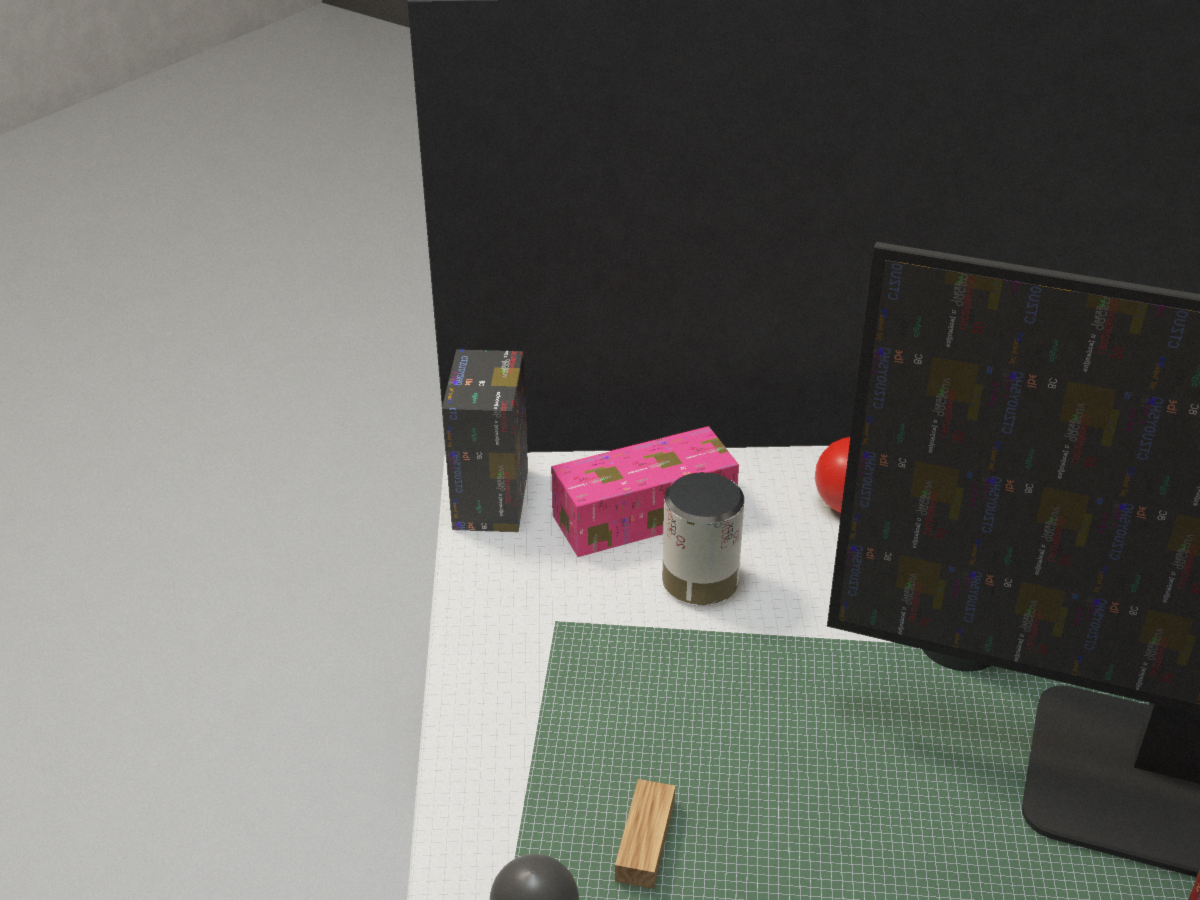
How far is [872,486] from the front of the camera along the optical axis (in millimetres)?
1122

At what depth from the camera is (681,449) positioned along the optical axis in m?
1.472

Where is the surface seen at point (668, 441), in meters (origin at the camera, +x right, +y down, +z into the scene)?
(0.070, -0.009, 1.483)

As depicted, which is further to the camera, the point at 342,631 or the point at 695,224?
the point at 342,631

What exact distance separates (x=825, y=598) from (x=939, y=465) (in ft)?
1.085

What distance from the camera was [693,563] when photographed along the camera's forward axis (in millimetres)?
1348

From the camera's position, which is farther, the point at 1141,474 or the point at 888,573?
the point at 888,573

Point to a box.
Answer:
(486, 440)

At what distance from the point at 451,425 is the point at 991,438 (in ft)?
1.779

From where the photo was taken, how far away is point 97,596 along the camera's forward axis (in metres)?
2.712

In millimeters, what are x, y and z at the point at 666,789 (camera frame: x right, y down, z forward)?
(54, 275, 1179)

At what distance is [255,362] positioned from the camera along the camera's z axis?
333.9 centimetres

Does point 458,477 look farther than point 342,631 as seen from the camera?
No

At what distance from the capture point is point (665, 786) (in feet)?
3.877

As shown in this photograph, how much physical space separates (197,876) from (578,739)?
1.200 meters

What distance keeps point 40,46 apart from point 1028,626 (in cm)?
398.3

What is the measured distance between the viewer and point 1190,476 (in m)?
1.023

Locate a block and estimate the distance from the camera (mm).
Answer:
(645, 834), 1144 mm

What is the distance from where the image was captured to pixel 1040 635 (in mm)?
1150
